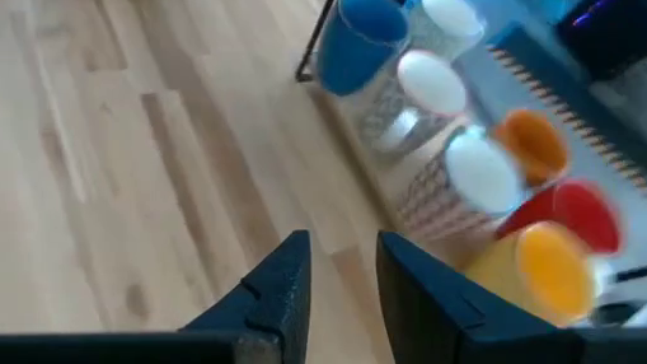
Query: I want the one farther from the camera, the surface at (244, 70) or the surface at (15, 69).
A. the surface at (244, 70)
B. the surface at (15, 69)
Result: A
Query: Which of these is closer to the viewer: the surface at (268, 273) or the surface at (95, 106)?
A. the surface at (95, 106)
B. the surface at (268, 273)
Result: B
Query: What is the distance between the camera and the surface at (74, 61)?
A. 44.9 centimeters
B. 93.2 centimeters
C. 31.2 centimeters
D. 64.7 centimeters
Result: A
